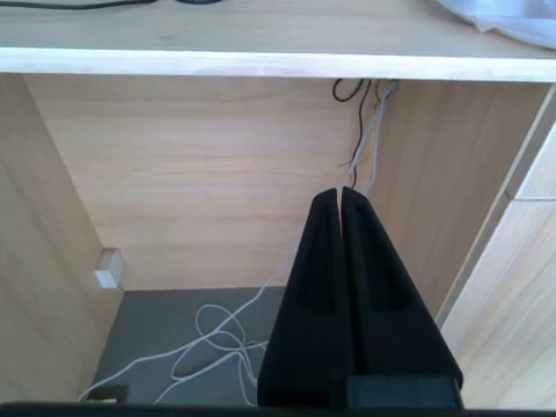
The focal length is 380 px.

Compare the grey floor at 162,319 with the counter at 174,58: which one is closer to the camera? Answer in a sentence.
The counter is nearer the lens.
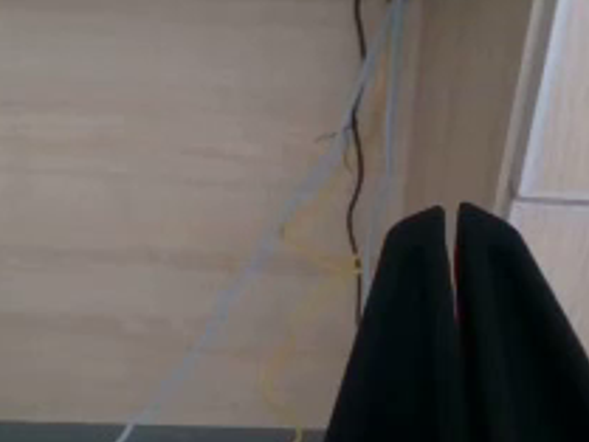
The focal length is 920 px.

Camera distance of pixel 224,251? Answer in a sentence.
Pixel 224,251 sits about 41.9 in away.
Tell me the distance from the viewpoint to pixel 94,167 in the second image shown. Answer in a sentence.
It's 39.5 in away.
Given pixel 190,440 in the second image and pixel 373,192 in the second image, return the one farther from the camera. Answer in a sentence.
Pixel 190,440 in the second image is farther.
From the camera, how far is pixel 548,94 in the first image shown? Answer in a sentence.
Pixel 548,94 in the first image shown sits about 13.0 in away.
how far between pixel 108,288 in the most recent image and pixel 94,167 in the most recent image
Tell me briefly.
Close to 6.6 in.
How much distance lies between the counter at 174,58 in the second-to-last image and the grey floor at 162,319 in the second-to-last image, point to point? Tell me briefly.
Straight line: 39.0 in.
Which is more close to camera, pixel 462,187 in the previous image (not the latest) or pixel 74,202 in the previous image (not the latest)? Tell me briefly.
Looks like pixel 462,187 in the previous image (not the latest).
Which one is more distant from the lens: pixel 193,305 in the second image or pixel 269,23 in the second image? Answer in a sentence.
I think pixel 193,305 in the second image.
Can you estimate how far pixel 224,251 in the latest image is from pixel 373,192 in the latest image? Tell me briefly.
roughly 8.0 in
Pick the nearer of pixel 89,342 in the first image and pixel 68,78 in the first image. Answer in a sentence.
Pretty sure it's pixel 68,78 in the first image.
